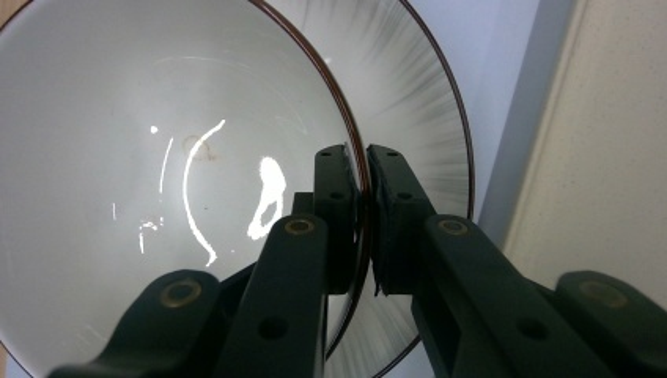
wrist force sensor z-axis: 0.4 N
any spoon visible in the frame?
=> No, there's no spoon in view.
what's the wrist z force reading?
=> 0.4 N
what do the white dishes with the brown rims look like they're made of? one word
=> Ceramic
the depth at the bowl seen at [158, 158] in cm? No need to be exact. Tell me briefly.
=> 16 centimetres, roughly.
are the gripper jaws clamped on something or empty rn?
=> Clamped on a dish rim
